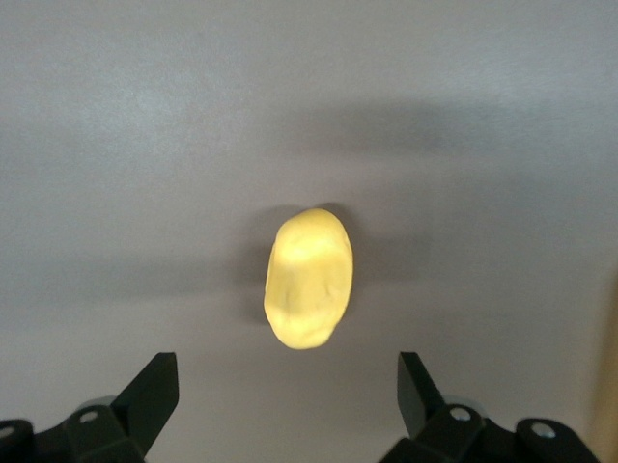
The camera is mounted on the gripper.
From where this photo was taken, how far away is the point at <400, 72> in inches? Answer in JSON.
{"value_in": 8.7}
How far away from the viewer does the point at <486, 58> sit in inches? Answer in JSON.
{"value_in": 8.7}
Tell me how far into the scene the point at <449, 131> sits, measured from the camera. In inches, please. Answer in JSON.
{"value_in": 9.1}
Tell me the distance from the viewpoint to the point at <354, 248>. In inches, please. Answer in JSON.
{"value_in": 9.9}
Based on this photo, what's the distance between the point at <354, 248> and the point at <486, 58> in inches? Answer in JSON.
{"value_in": 5.5}
